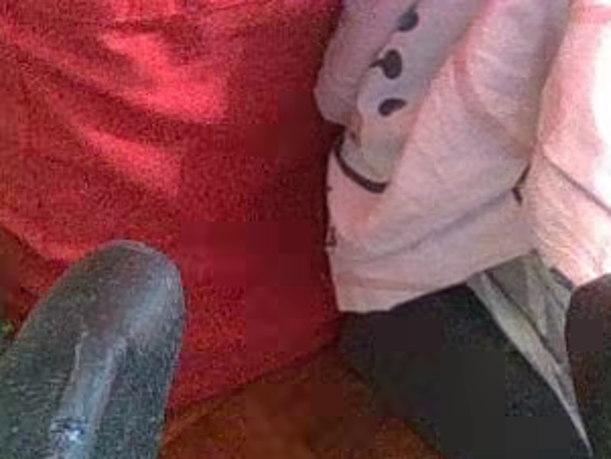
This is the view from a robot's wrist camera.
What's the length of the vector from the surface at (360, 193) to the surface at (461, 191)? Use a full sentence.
A string stretched from the surface at (360, 193) to the surface at (461, 191) would measure 0.08 m.
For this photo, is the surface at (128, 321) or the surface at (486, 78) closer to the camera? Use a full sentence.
Comparing the surface at (128, 321) and the surface at (486, 78), the smaller distance from the camera belongs to the surface at (128, 321).
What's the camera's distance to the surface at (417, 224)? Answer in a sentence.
The distance from the camera to the surface at (417, 224) comes out to 0.53 m.
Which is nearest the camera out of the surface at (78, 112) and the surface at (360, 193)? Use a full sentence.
Looking at the surface at (78, 112) and the surface at (360, 193), what sits nearer the lens is the surface at (78, 112).
